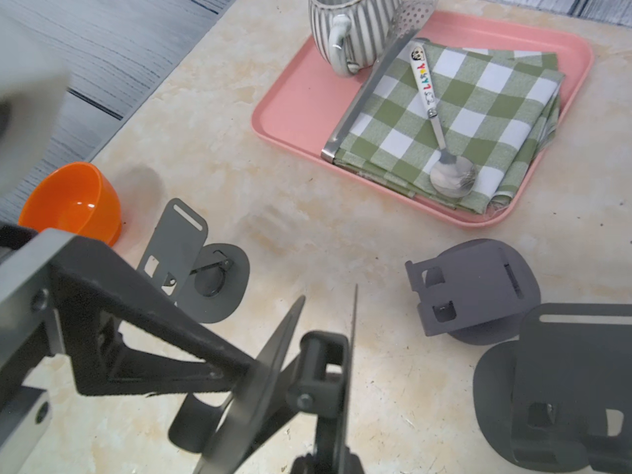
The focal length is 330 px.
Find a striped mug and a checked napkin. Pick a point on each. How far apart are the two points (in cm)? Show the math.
Striped mug: pixel (360, 7), depth ≈ 31.9 cm
Checked napkin: pixel (495, 87), depth ≈ 31.9 cm
Gap in the image plane ≈ 14.8 cm
Depth gap = 31.9 - 31.9 = 0.0 cm
Distance = sqrt(gap in the image plane^2 + depth gap^2) = sqrt(14.8^2 + 0.0^2) = 14.8 cm
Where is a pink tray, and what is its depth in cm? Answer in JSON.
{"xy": [301, 110], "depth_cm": 39.4}
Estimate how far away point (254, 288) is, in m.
0.33
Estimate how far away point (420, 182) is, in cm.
30.8
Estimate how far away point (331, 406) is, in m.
0.09
